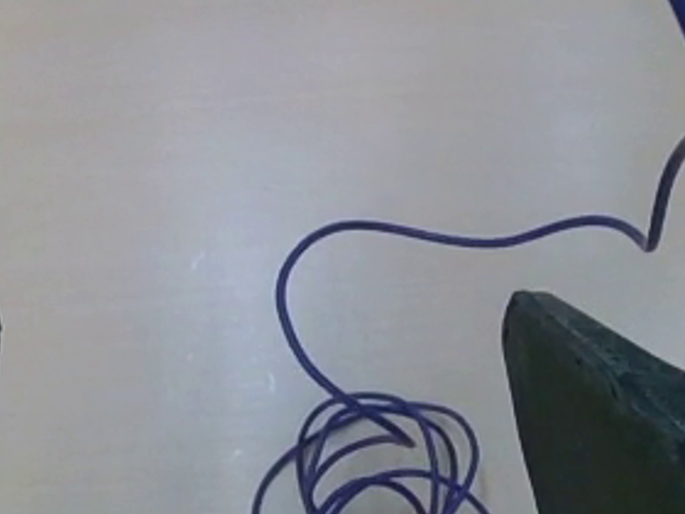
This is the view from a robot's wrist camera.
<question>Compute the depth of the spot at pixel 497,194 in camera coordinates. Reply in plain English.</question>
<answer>The spot at pixel 497,194 has a depth from the camera of 29 cm.</answer>
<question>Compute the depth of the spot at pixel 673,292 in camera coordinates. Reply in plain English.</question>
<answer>The spot at pixel 673,292 has a depth from the camera of 28 cm.</answer>
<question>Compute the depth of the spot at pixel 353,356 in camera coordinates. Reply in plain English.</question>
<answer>The spot at pixel 353,356 has a depth from the camera of 27 cm.</answer>
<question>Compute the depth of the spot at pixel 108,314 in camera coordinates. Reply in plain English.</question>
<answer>The spot at pixel 108,314 has a depth from the camera of 28 cm.</answer>
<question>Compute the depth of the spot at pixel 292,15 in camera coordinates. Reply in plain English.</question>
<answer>The spot at pixel 292,15 has a depth from the camera of 31 cm.</answer>
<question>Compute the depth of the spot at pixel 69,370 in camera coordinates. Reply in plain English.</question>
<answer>The spot at pixel 69,370 has a depth from the camera of 28 cm.</answer>
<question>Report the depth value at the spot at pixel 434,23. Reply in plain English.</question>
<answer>The spot at pixel 434,23 sits 31 cm from the camera.</answer>
